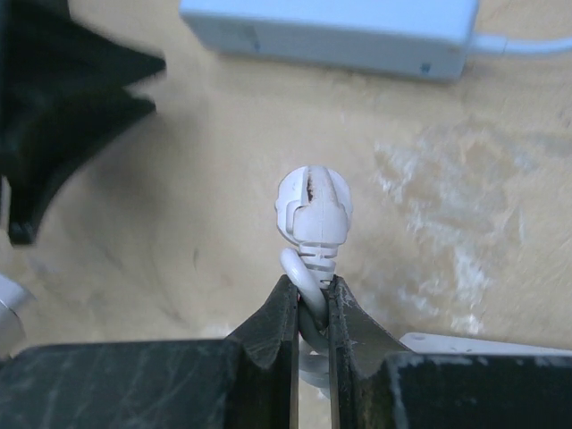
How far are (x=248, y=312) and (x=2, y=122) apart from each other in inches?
6.01

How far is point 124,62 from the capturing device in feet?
0.759

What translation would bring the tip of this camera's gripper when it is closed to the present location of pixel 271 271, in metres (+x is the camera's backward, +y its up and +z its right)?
(-0.093, -0.007, -0.020)

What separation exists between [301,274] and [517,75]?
0.193 meters

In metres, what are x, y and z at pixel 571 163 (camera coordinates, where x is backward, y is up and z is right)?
(-0.201, 0.029, 0.159)

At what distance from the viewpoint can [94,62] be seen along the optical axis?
22.1 cm

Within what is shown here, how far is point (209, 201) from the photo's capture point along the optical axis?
26.3 cm

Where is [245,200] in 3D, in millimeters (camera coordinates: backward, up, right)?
(-256, 9, -26)

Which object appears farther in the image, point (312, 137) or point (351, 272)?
point (312, 137)

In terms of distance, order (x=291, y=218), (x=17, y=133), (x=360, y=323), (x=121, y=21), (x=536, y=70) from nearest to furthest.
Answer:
1. (x=360, y=323)
2. (x=291, y=218)
3. (x=17, y=133)
4. (x=536, y=70)
5. (x=121, y=21)

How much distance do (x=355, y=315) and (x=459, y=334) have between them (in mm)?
133

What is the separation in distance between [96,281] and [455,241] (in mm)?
237

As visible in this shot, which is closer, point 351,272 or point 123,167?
point 351,272

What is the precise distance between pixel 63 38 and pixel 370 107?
17.6 cm

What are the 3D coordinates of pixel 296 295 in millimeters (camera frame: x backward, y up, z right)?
(-120, -25, 3)

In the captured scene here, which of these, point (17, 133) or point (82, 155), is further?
point (82, 155)

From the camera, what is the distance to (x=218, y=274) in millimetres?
251

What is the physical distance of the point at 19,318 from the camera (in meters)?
0.165

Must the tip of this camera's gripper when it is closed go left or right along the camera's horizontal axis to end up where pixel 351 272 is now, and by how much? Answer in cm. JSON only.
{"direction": "right", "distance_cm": 2.7}

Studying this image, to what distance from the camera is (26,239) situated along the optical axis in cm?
21.0

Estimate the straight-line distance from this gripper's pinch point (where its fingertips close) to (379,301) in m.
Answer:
0.085

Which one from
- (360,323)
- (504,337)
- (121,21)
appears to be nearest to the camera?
(360,323)

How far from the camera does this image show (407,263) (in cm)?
21.7

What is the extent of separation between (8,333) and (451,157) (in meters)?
0.232

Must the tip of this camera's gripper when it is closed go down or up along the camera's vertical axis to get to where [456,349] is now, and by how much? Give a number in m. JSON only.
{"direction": "down", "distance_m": 0.045}

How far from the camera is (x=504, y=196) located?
0.208 meters

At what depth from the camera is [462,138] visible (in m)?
0.222
